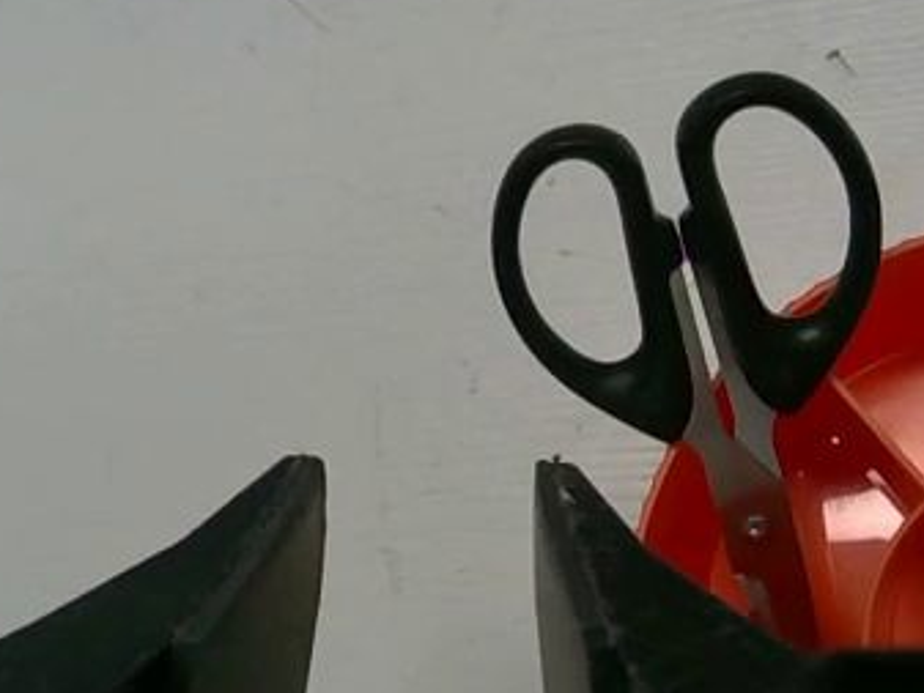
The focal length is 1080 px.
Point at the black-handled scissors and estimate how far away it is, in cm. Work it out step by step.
Pixel: (774, 354)
Edges: (510, 316), (829, 368)
Size in the image = √((829 - 510)² + (368 - 316)²) = 323 px
Real size ≈ 5.5 cm
Depth = focal length · real size / size in the image = 1080 · 5.5 / 323 = 18.4 cm
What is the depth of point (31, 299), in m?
0.41
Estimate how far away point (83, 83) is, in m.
0.42
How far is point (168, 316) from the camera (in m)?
0.38
